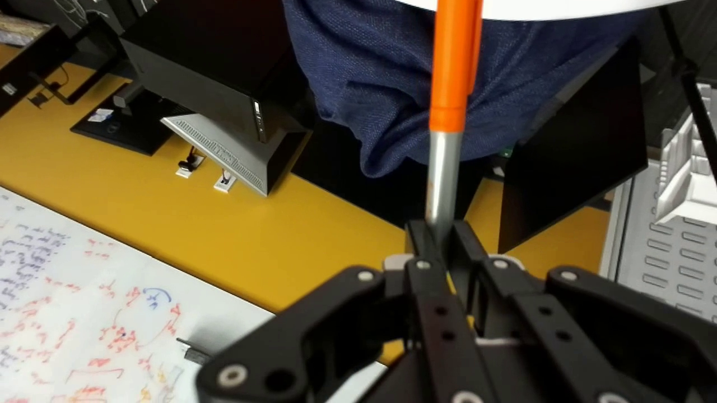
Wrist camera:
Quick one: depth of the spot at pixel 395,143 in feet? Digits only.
2.0
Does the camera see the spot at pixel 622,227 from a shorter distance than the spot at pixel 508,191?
yes
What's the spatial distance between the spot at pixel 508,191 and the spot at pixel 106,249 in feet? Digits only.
5.3
